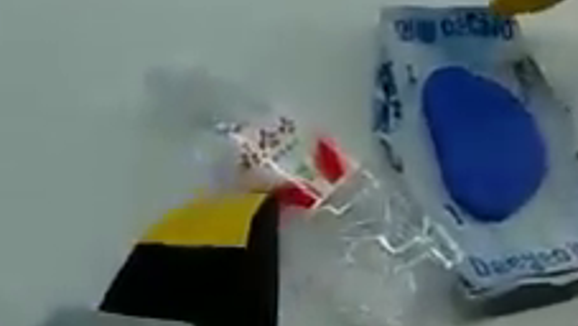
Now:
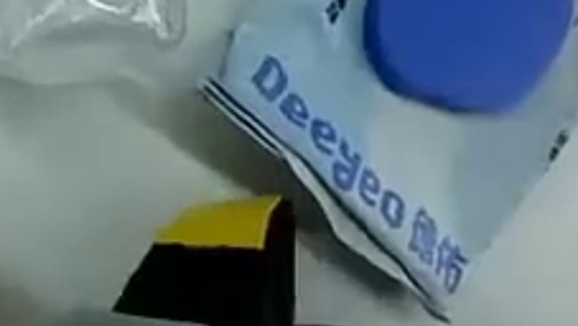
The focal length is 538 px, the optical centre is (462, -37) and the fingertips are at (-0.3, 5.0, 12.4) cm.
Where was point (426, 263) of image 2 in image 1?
out of view
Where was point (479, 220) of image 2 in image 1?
out of view
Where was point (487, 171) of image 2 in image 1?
[568, 199]
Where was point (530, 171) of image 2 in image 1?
out of view
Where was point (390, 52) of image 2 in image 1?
[482, 205]
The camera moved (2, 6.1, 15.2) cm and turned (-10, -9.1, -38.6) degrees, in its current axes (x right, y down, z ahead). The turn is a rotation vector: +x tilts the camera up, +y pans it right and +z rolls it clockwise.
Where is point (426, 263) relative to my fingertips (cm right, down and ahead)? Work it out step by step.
Same point in image 1: out of view, so can't triangulate
Depth by eye ~ 13.6 cm
Right of the camera ~ -1.0 cm
Down from the camera ~ 8.6 cm
From the fingertips = (right, down, depth) - fingertips = (-1.0, 8.6, 13.6) - (-0.3, 5.0, 12.4) = (-0.7, 3.6, 1.2) cm
Would closing now pinch that exact spot? no
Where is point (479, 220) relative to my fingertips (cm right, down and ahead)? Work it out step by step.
Same point in image 1: out of view, so can't triangulate
Depth by eye ~ 16.2 cm
Right of the camera ~ 0.6 cm
Down from the camera ~ 8.4 cm
From the fingertips = (right, down, depth) - fingertips = (0.6, 8.4, 16.2) - (-0.3, 5.0, 12.4) = (0.9, 3.4, 3.8) cm
Would closing now pinch that exact spot? no
